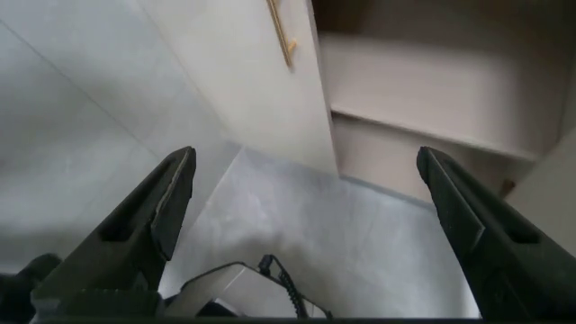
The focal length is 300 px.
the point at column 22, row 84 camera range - 519 millimeters
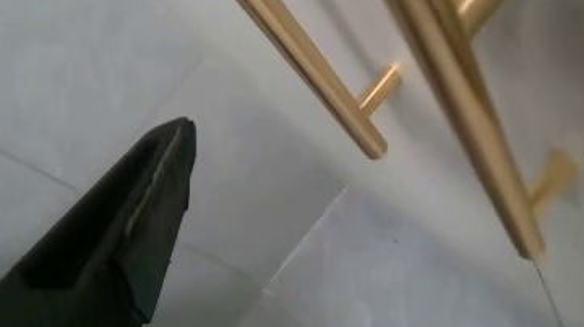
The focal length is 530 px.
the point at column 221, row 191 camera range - 724 millimeters
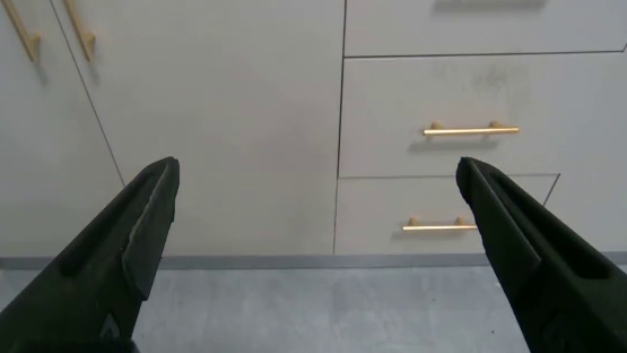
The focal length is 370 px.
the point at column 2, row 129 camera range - 580 millimeters
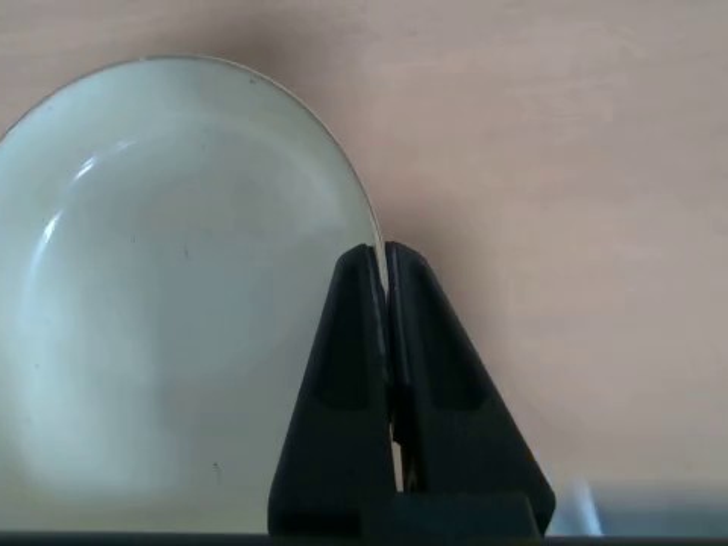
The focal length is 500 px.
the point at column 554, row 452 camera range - 167 millimeters
